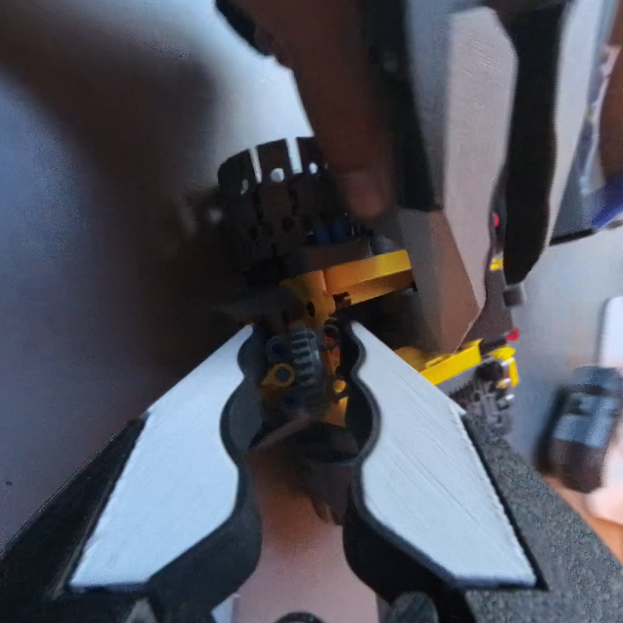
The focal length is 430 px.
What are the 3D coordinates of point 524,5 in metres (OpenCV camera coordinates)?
(0.058, -0.082, 0.134)

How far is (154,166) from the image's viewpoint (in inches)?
6.95

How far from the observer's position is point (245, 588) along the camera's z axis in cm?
17.2

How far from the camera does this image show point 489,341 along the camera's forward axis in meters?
0.174

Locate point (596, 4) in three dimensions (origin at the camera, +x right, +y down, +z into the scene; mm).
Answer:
(79, -83, 137)

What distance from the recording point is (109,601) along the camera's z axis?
0.177 ft

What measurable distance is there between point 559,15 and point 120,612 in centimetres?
16.7

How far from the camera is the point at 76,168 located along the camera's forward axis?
15.9cm

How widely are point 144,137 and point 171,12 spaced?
5.4cm

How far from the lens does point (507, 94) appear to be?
12.1 cm

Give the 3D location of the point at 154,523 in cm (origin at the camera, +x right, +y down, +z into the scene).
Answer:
(-2.6, 3.5, 6.6)

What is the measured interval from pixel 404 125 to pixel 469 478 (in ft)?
0.263

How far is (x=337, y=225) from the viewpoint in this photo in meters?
0.153

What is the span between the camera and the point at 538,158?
0.151 metres

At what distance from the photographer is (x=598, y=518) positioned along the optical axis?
0.390 m

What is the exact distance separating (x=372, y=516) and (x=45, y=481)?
0.404ft
